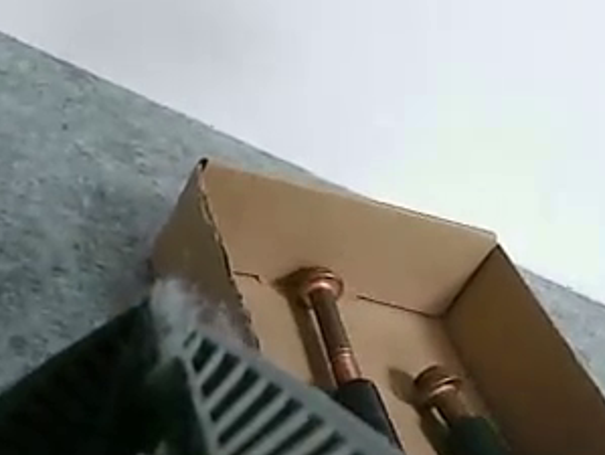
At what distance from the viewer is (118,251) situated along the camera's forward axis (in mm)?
358

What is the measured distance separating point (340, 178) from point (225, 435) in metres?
0.405

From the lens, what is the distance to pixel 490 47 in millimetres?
468

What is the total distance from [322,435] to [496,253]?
32.5 cm

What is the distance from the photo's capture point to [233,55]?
18.21 inches

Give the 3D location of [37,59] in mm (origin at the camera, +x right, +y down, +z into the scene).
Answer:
(-132, -84, 443)

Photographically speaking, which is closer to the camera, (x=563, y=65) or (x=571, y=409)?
(x=571, y=409)

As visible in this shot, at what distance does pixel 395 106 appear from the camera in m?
0.484

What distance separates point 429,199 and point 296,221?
162 mm

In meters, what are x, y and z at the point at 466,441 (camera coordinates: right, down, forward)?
(0.061, 0.081, 0.357)

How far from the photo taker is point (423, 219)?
394 mm

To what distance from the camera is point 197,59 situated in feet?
1.518

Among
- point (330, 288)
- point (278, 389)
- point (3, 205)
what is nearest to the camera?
point (278, 389)

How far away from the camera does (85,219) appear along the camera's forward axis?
363 mm

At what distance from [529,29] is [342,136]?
4.19 inches

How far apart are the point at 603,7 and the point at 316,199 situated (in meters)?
0.193

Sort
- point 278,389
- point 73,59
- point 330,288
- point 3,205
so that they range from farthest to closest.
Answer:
point 73,59
point 330,288
point 3,205
point 278,389

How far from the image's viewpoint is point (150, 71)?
46.5 cm

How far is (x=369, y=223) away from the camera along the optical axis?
1.266 feet

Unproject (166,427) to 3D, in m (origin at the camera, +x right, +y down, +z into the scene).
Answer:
(-0.018, 0.026, 0.118)

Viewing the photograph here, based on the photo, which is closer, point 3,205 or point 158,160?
point 3,205

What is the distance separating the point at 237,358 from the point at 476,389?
309mm

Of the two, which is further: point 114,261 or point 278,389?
point 114,261
